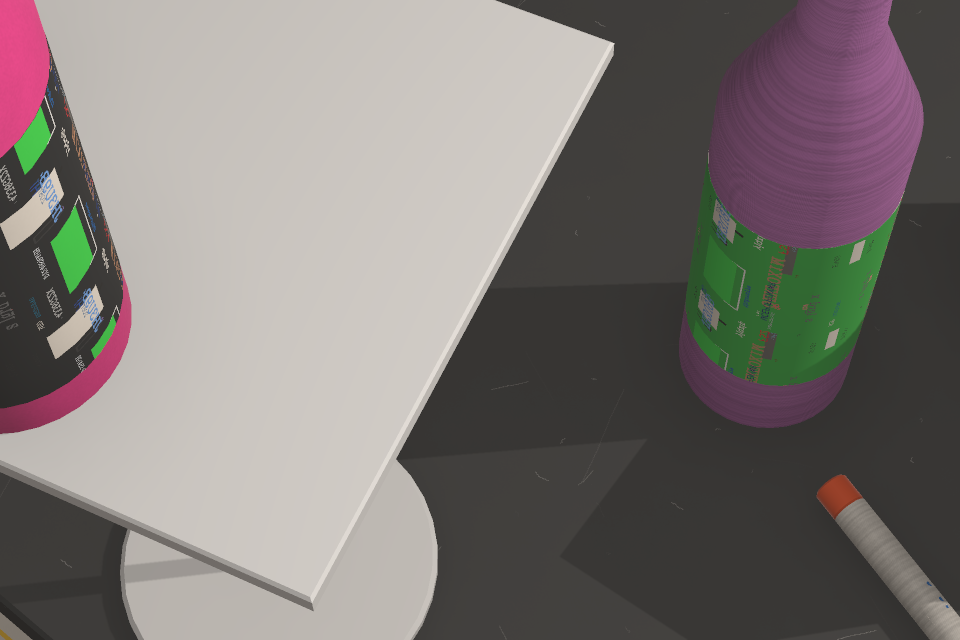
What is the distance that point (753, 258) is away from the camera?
0.763 metres

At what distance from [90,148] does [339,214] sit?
80 mm

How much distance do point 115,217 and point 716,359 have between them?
33.4 cm

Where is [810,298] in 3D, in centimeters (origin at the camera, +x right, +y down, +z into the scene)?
(12.9, -0.8, 77.7)

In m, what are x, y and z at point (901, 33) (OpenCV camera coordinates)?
(0.208, -0.142, 0.982)

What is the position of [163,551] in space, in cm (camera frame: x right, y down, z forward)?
(-13.4, 9.8, 84.1)

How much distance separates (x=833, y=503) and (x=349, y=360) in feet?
1.131

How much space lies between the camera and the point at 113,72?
0.612 m

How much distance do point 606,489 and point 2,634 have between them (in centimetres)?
80.2

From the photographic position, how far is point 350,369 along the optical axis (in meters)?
0.560

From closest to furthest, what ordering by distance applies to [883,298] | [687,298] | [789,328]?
[789,328]
[687,298]
[883,298]

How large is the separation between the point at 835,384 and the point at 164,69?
372 mm

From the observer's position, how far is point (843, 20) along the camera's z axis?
2.174ft

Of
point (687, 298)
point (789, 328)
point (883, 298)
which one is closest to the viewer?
point (789, 328)

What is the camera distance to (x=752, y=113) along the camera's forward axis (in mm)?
711

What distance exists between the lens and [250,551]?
0.533 metres

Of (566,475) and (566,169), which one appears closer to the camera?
(566,475)

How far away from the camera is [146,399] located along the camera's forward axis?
1.823 feet

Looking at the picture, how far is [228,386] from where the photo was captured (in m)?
0.557

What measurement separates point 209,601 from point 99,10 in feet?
0.975

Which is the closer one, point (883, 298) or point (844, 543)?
point (844, 543)

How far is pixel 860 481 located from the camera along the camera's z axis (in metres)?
0.862
